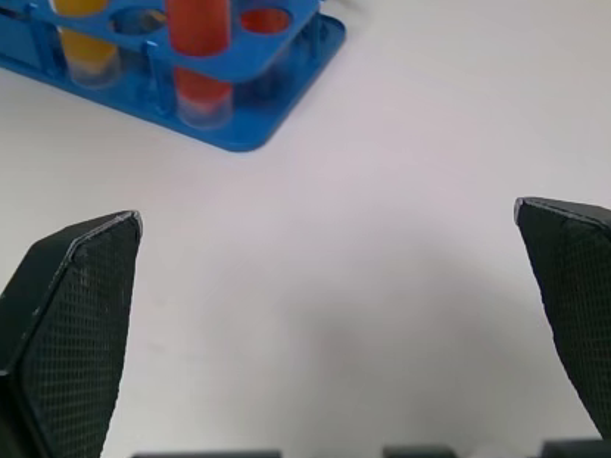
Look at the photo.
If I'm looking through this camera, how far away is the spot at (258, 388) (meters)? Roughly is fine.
0.20 meters or so.
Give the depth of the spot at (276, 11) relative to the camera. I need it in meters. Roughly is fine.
The spot at (276, 11) sits about 0.29 meters away.
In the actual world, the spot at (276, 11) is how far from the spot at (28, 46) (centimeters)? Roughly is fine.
Looks like 13 centimeters.
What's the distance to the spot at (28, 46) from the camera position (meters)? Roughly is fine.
The spot at (28, 46) sits about 0.29 meters away.
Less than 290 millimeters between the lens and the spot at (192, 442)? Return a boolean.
true
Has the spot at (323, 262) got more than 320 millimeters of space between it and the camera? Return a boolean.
false
